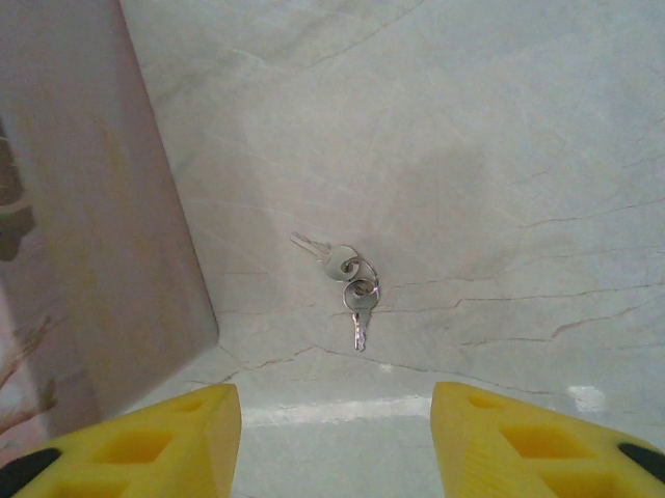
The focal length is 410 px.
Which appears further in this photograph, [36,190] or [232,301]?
[232,301]

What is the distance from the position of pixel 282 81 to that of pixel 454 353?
12.4 centimetres

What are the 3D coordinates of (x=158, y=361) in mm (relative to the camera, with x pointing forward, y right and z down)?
(143, -60, 39)

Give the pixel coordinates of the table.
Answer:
[468, 156]

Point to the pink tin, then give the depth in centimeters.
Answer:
(95, 239), 12.7 centimeters

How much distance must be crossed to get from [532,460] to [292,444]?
0.140 meters

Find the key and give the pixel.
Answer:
(338,263)

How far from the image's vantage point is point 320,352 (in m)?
0.170

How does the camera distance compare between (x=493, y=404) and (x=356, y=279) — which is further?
(x=356, y=279)

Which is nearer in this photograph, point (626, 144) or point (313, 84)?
point (626, 144)

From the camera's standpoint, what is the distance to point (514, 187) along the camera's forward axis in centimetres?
14.2

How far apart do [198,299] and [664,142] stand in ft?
0.581

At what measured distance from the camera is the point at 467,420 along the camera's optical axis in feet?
0.236

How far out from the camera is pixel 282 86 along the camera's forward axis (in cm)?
15.8

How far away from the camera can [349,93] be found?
0.497ft

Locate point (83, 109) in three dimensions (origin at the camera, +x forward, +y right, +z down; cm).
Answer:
(13.5, -8.2, -4.7)

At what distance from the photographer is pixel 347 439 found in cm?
17.4

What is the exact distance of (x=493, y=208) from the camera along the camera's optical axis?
145mm

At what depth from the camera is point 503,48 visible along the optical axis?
13.6cm

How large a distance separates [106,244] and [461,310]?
12.6 centimetres

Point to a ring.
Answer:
(371,278)
